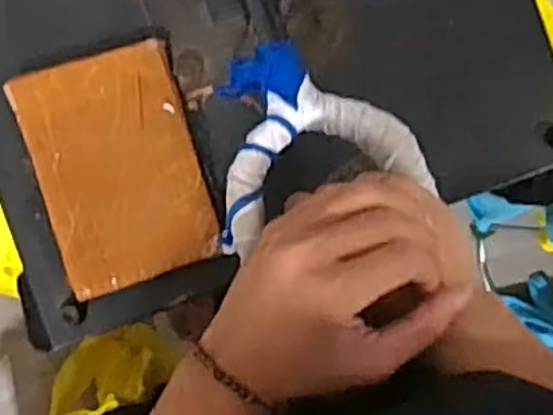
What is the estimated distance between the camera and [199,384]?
38.6 centimetres

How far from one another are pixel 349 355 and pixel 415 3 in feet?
0.92

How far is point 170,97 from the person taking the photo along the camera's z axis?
50.9 cm

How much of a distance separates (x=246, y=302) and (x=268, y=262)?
2.4 cm

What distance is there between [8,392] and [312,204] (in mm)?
1202

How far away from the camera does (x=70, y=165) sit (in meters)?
0.50

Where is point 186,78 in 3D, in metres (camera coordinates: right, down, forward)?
(-0.061, -0.087, 0.519)

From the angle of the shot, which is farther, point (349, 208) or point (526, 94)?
point (526, 94)

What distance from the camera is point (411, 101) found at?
534mm

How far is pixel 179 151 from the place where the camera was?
20.15 inches

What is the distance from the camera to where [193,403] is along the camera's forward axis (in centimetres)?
38.4

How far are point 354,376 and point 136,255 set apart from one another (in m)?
0.20

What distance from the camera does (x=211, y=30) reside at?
51.3 centimetres

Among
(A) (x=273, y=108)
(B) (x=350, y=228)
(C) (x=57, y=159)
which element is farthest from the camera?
(C) (x=57, y=159)

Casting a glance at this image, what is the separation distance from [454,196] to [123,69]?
0.789 ft

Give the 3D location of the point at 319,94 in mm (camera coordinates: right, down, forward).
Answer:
(25, -65, 442)

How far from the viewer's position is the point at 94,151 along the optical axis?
50.6cm

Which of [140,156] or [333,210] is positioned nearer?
[333,210]

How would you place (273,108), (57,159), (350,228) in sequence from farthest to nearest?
(57,159) > (273,108) > (350,228)

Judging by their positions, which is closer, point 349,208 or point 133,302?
point 349,208

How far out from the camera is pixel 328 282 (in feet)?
1.16

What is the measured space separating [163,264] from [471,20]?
0.27m

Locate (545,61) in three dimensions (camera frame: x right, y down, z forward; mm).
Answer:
(192, -104, 543)
